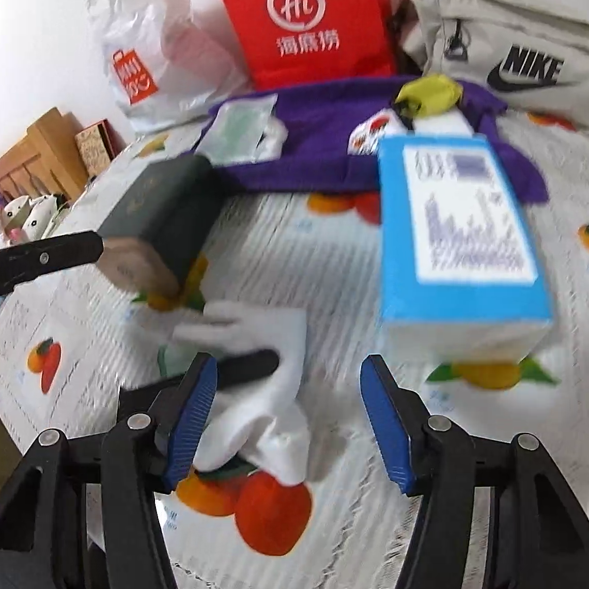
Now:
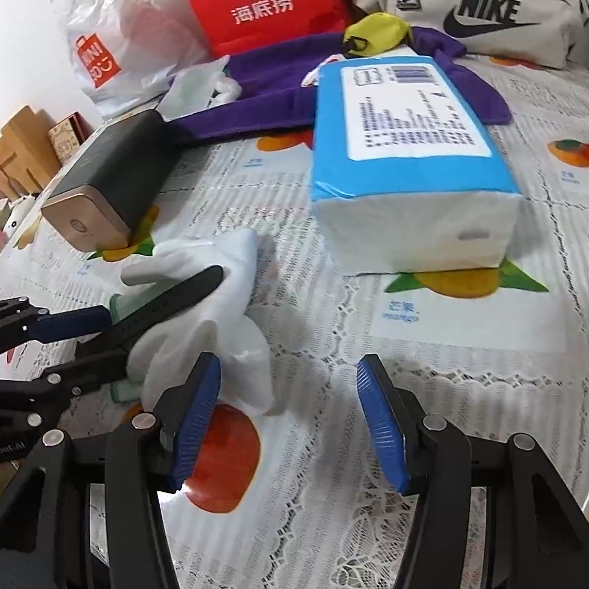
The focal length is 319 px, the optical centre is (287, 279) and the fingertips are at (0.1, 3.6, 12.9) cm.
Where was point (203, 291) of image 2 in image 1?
[258, 373]
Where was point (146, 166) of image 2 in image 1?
[194, 215]
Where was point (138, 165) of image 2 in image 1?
[186, 214]
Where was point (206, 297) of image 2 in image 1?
[261, 379]
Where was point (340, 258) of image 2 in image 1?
[392, 349]
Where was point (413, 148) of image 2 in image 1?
[472, 273]
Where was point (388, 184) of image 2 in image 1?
[449, 311]
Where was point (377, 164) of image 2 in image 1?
[441, 289]
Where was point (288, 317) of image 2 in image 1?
[339, 396]
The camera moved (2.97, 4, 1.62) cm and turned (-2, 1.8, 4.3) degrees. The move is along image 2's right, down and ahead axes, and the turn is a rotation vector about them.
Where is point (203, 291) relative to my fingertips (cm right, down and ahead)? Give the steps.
In image 1: (258, 373)
Lens distortion: small
Without the rotation = (258, 373) rotated by (2, -1.8, -4.3) degrees = (255, 364)
Parallax in y = 364 − 291 = 73 px
Pixels from centre = 364 − 279 = 85 px
Depth = (focal length × move down − pixels from centre × move ahead) / parallax = (319 × 4 − 85 × 1.62) / 73 = (1276 − 137.7) / 73 = 1138.3 / 73 = 15.6 cm
Right of the camera = (x − centre x) × depth / focal length = (203 − 287) × 15.6 / 319 = -4.1 cm
Down from the camera = (y − centre y) × depth / focal length = (291 − 279) × 15.6 / 319 = 0.6 cm
Offset = (right, down, depth) − fingertips = (-4.1, 0.6, 15.6) − (0.1, 3.6, 12.9) = (-4.2, -3.0, 2.7) cm
Between the fingers? no
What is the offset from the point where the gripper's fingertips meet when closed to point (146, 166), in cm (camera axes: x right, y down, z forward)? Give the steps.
In image 1: (194, 215)
Lens distortion: too large to triangulate
Estimated depth ≈ 24.4 cm
Right of the camera ≈ -12.2 cm
Down from the camera ≈ -9.7 cm
Offset = (right, down, depth) − fingertips = (-12.2, -9.7, 24.4) − (0.1, 3.6, 12.9) = (-12.3, -13.3, 11.5) cm
Between the fingers? no
